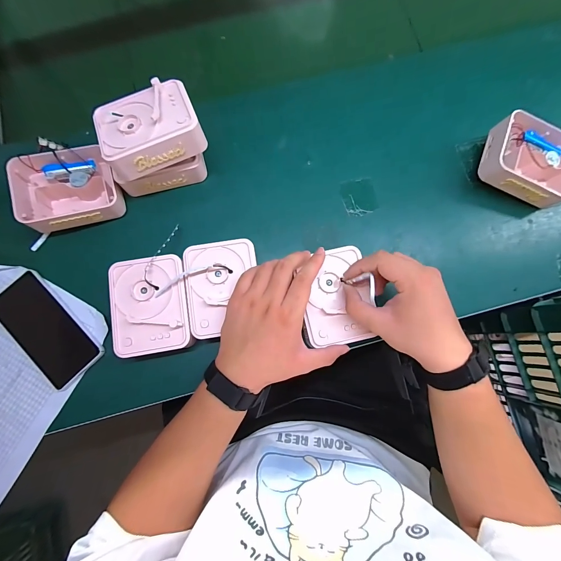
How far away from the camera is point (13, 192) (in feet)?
1.237

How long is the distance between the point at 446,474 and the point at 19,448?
21.35 inches

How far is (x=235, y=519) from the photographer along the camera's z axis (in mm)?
301

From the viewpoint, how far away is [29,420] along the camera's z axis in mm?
364

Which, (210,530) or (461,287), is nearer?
(210,530)

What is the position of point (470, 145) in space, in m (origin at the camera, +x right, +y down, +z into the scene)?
(0.301, -0.214, 0.459)

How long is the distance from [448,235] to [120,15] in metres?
0.807

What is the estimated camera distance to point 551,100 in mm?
479

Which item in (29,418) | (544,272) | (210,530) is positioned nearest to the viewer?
(210,530)

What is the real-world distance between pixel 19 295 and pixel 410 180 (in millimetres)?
594

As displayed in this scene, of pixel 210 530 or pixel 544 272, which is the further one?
pixel 544 272

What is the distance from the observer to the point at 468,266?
16.97 inches

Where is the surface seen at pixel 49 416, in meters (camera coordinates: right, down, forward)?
(-0.303, 0.178, 0.365)

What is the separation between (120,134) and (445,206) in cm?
47.0

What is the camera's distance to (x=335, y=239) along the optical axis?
0.437m

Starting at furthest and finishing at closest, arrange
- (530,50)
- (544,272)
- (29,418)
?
(530,50) → (544,272) → (29,418)

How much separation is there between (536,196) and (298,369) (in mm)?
424

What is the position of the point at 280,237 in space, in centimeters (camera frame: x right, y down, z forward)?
(-0.1, -6.6, 43.9)

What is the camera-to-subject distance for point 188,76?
0.710m

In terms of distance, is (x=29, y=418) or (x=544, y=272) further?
(x=544, y=272)

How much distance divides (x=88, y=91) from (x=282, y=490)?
2.983ft

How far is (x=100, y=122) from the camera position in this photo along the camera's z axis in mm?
364

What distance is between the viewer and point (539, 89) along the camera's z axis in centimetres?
48.9
